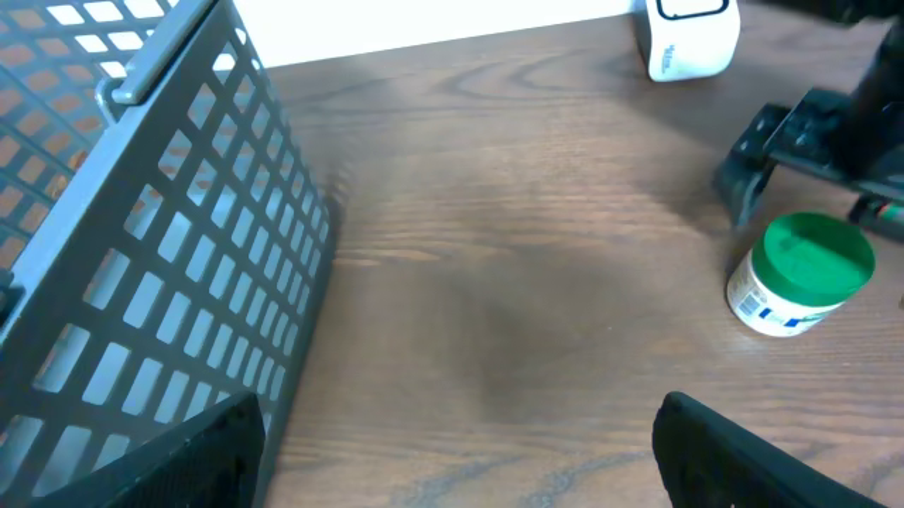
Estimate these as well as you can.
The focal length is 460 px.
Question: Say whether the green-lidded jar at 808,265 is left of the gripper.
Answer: No

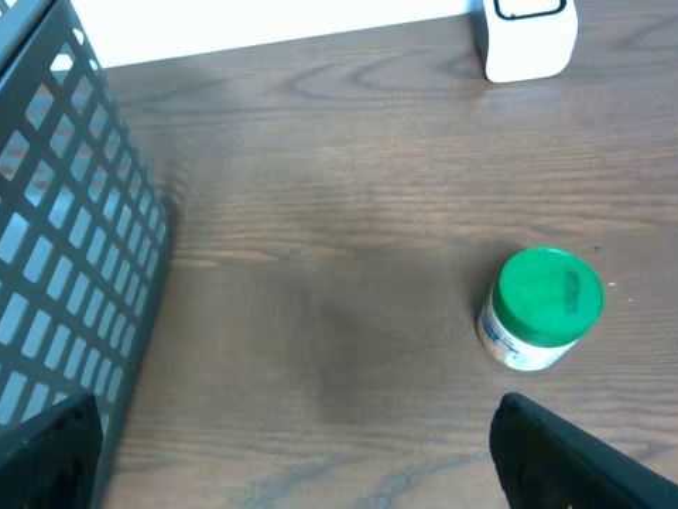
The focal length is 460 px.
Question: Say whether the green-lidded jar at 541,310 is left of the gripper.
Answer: No

